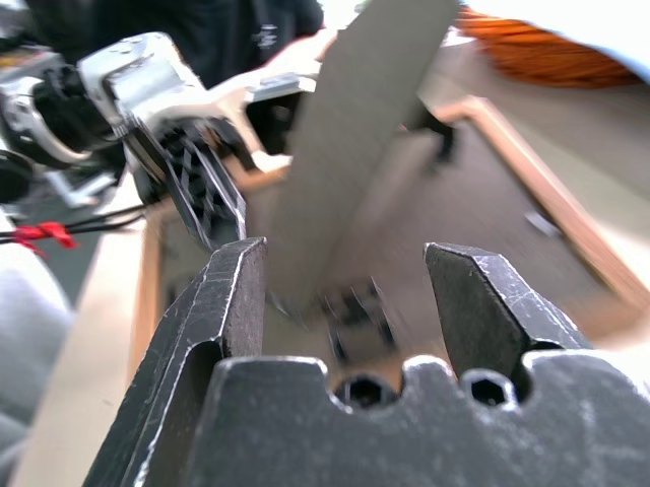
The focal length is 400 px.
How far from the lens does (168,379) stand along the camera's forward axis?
62 millimetres

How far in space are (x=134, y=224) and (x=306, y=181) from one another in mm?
266

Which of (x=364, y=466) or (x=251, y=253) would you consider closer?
(x=364, y=466)

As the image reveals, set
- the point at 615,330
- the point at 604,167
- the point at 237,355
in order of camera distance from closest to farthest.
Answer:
the point at 237,355, the point at 615,330, the point at 604,167

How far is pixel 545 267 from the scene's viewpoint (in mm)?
205

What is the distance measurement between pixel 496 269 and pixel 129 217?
0.375 metres

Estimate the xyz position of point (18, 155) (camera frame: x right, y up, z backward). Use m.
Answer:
(-0.216, 0.063, -0.284)

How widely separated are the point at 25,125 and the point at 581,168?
37.8cm

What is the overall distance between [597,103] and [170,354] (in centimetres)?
38.5

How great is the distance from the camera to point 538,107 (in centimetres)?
33.9

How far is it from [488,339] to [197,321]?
0.053 meters

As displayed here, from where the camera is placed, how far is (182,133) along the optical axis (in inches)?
9.11

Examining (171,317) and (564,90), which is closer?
(171,317)

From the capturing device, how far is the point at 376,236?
24.1 cm

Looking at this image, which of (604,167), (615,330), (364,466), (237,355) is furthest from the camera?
(604,167)

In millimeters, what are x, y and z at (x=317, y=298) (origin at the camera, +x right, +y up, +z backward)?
(-1, -29, -212)

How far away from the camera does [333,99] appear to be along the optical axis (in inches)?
5.70

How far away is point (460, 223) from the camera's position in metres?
0.237

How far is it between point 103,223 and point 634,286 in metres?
0.403

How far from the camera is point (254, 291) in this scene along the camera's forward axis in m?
0.089

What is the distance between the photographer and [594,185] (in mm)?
248

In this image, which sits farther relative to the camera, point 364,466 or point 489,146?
point 489,146

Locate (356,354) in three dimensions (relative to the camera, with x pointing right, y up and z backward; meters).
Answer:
(0.018, -0.053, -0.189)
